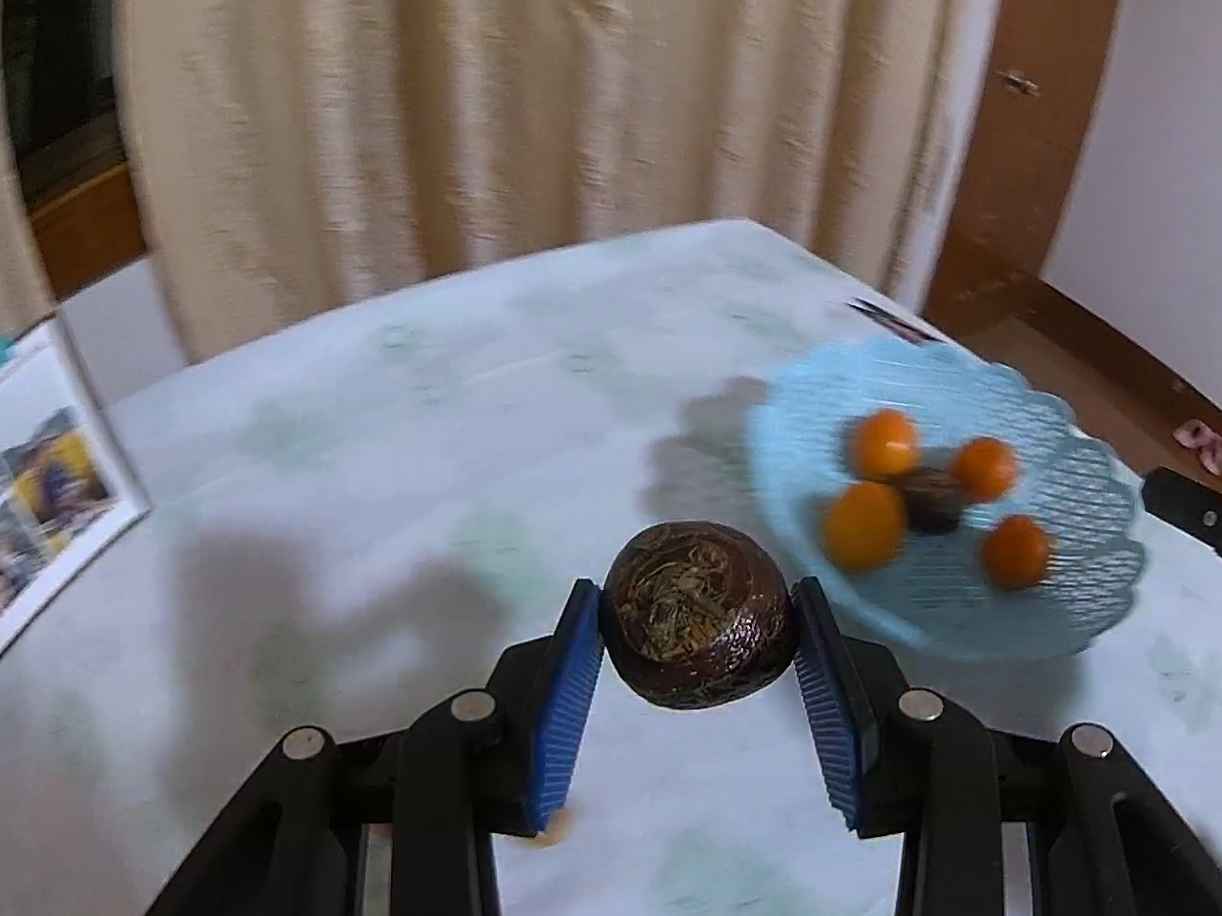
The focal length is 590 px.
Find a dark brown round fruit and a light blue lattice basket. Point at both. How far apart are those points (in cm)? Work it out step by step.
Dark brown round fruit: pixel (696, 615), depth ≈ 10.5 cm
Light blue lattice basket: pixel (1075, 579), depth ≈ 25.1 cm
Gap in the image plane ≈ 19.8 cm
Depth gap = 25.1 - 10.5 = 14.6 cm
Total distance = sqrt(gap in the image plane^2 + depth gap^2) = sqrt(19.8^2 + 14.6^2) = 24.6 cm
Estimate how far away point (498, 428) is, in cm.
33.0
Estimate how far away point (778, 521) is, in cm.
23.4
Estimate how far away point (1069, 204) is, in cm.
187.5
